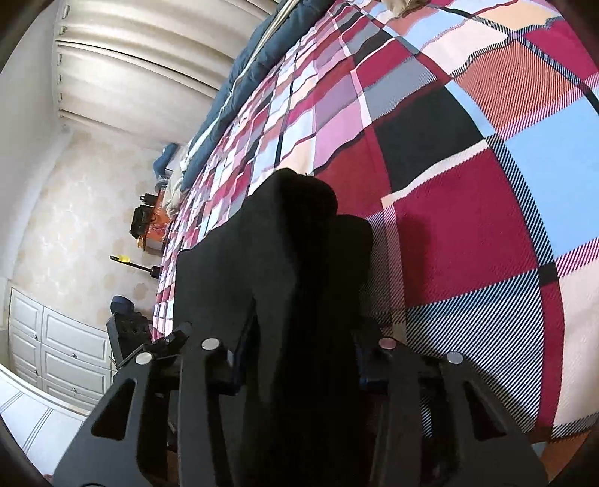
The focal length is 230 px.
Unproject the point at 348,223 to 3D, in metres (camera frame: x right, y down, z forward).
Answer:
(0.025, -0.010, 0.115)

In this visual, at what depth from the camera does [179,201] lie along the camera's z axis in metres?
1.270

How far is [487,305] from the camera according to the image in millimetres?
60

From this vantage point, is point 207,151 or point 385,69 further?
point 207,151

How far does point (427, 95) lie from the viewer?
0.341 feet

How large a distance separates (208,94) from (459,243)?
1.816 m

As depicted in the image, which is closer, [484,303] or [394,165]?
[484,303]

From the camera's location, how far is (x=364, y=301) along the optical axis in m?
0.110

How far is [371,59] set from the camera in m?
0.171

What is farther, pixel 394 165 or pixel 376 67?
pixel 376 67

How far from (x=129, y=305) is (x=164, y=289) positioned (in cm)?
134.6

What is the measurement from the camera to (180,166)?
1151 mm

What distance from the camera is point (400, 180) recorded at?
0.367 ft

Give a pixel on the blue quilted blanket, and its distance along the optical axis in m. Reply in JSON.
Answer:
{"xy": [243, 83], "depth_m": 0.664}

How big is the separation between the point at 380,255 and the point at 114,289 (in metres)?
2.479

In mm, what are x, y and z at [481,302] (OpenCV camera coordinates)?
(66, 22, 63)

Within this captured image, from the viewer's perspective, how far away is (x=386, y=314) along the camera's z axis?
0.318ft

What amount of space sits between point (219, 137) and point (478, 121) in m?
0.949
